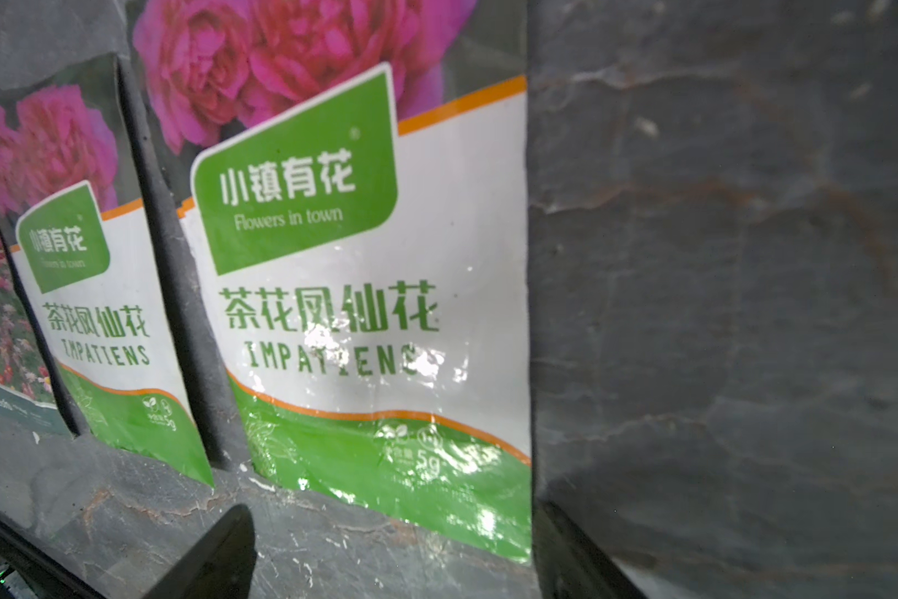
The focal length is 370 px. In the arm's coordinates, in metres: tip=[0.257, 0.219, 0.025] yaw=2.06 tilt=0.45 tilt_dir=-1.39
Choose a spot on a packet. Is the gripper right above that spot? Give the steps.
Packet: at (49, 136)
Going straight down, the gripper lands at: (422, 476)
Offset right in the picture ≈ -0.140 m
Offset up in the picture ≈ 0.089 m
Picture right, in the arm's axes = (cos(yaw), sin(yaw)) = (cos(2.06), sin(2.06)) = (-0.470, 0.883)
Picture up, in the arm's axes = (-sin(yaw), cos(yaw)) = (-0.883, -0.470)
Move = offset right × picture right + offset up × picture up = -0.140 × (-0.470, 0.883) + 0.089 × (-0.883, -0.470) = (-0.013, -0.165) m
Goal = tip + move = (0.257, 0.219) + (-0.013, -0.165) = (0.244, 0.054) m
Distance to move = √((-0.013)² + (-0.165)²) = 0.166 m
Lined up (within 0.02 m)? 0.166 ≥ 0.02, so no
